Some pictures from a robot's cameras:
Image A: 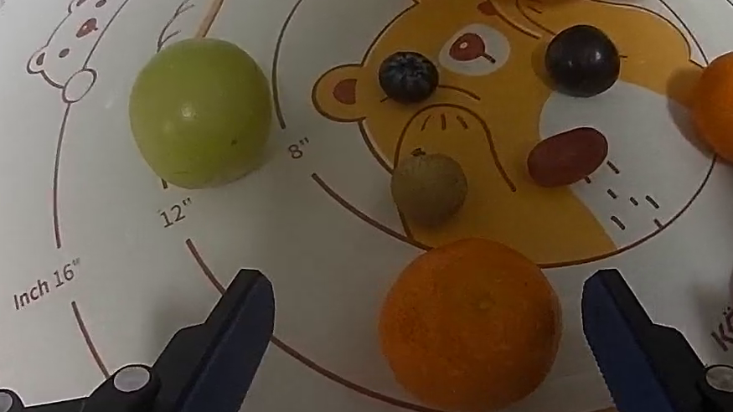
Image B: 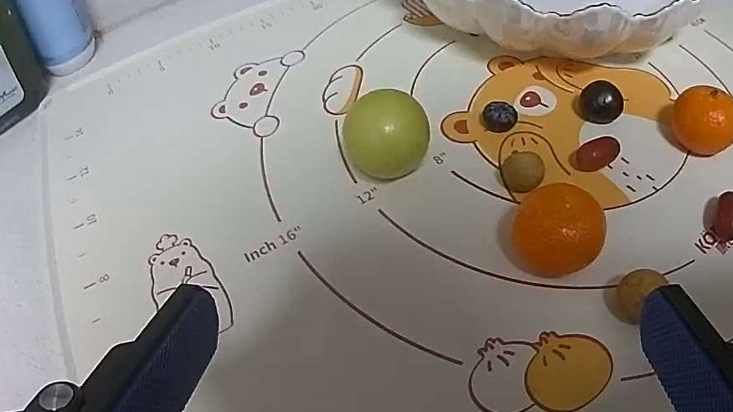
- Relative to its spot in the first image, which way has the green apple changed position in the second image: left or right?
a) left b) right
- b) right
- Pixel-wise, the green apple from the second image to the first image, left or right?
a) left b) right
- a) left
